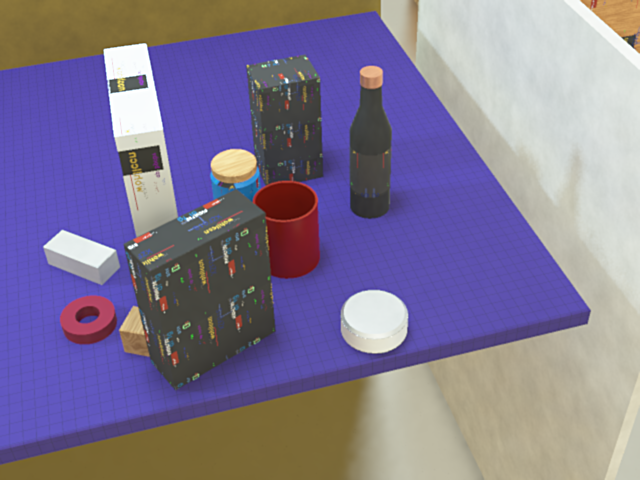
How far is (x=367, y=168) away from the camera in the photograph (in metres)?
1.25

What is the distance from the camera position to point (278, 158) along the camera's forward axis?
52.62 inches

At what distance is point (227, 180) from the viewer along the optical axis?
1171mm

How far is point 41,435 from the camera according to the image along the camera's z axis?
103.0 centimetres

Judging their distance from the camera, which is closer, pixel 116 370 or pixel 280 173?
pixel 116 370

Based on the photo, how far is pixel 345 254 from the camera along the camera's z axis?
4.103ft

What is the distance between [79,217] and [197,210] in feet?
1.26

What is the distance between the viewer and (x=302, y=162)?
53.37 inches

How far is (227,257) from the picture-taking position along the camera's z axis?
100.9 centimetres

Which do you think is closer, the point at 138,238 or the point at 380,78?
the point at 138,238

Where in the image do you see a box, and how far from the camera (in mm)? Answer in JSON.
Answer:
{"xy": [286, 119], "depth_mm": 1296}

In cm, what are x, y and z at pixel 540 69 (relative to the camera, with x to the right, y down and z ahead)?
(34.4, -26.6, 137.5)

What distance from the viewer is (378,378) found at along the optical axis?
2.29 metres

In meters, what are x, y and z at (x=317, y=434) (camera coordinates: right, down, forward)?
(-0.006, 0.476, 2.160)

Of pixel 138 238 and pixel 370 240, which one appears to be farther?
pixel 370 240

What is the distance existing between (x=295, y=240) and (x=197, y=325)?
20.2 centimetres

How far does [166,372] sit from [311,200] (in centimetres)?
31.0

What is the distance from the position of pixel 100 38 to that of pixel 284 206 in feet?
2.18
